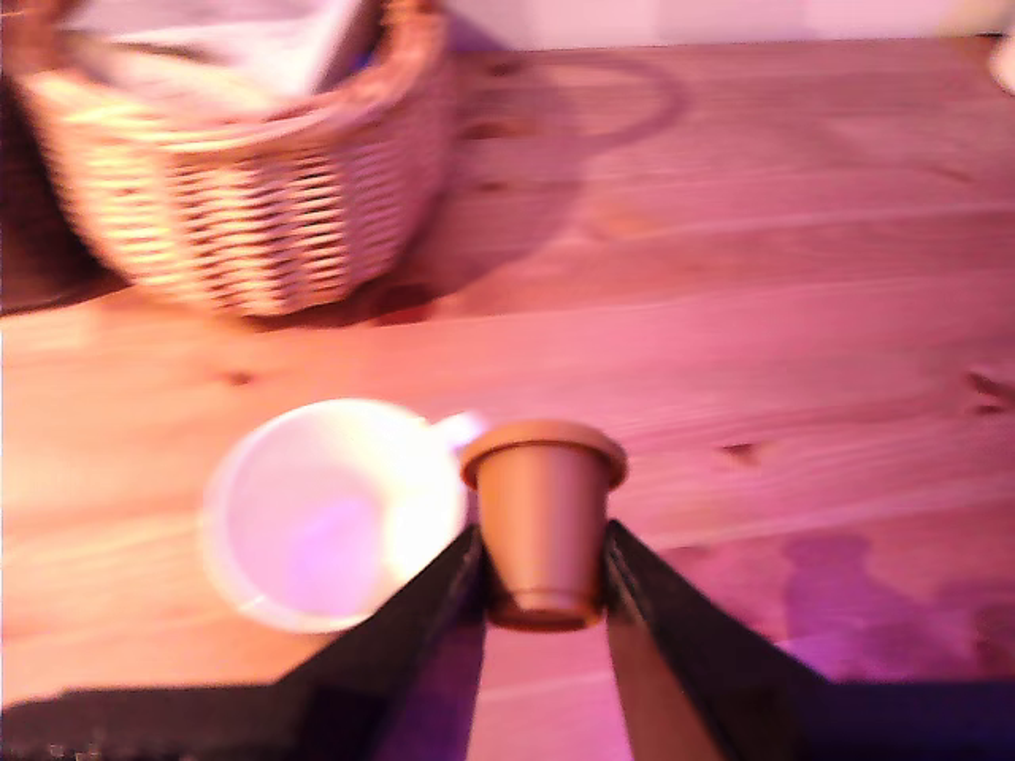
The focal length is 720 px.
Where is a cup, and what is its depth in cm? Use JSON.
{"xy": [324, 511], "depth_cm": 31.3}
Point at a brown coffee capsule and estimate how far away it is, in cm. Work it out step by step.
Location: (541, 514)
Opposite edges: (543, 420), (543, 631)
Span in pixels = 631 - 420 = 211 px
Real span ≈ 3.4 cm
Depth = focal length × real span / span in pixels = 720 × 3.4 / 211 = 11.6 cm
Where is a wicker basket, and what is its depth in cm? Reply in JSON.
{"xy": [240, 176], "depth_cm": 28.6}
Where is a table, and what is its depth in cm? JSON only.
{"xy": [793, 317], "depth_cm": 40.7}
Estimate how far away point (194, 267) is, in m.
0.319
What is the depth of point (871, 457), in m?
0.361
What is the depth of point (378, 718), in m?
0.073
